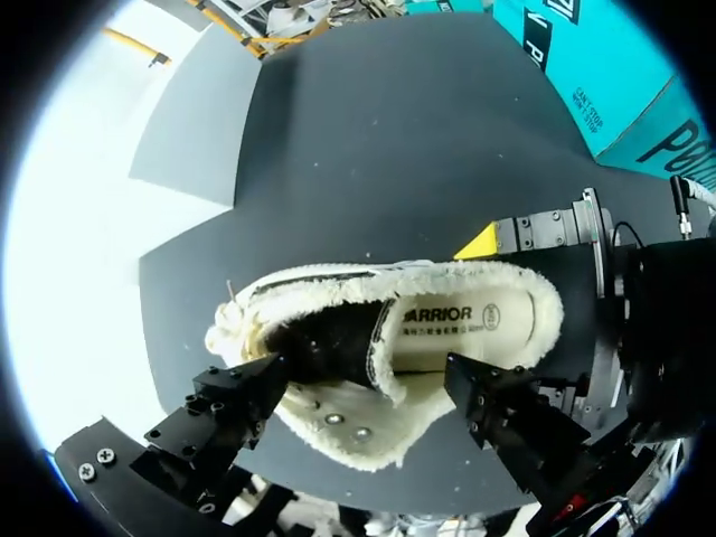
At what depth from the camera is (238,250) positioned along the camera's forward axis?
23.4cm

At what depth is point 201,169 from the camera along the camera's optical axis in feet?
0.612

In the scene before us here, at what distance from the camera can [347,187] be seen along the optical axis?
0.647 ft

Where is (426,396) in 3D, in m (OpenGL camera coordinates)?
(0.034, -0.067, -0.115)

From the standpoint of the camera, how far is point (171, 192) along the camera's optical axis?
15.6 centimetres

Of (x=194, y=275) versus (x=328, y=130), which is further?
(x=194, y=275)

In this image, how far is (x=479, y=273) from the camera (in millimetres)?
122

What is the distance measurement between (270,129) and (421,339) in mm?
279

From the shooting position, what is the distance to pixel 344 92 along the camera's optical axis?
0.664 ft

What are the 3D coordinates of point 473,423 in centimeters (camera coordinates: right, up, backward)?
(4.2, -5.8, -7.2)

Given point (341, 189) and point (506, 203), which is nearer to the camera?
point (506, 203)

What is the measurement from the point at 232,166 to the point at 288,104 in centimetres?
10.3

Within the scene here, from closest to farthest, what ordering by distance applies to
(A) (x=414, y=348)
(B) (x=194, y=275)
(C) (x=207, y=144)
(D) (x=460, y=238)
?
(A) (x=414, y=348) → (D) (x=460, y=238) → (C) (x=207, y=144) → (B) (x=194, y=275)

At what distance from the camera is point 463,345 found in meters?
0.139

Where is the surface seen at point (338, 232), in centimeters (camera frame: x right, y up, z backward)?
(-2.2, 3.6, -19.8)

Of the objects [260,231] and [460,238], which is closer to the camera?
[460,238]

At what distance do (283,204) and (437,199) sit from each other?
0.145 metres

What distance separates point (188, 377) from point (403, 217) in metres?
0.389

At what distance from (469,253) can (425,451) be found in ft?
0.580

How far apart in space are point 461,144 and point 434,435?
251 mm

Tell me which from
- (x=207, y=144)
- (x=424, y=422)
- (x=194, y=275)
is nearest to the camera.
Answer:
(x=424, y=422)

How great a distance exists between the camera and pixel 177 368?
287 millimetres

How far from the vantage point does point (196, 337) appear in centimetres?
26.1
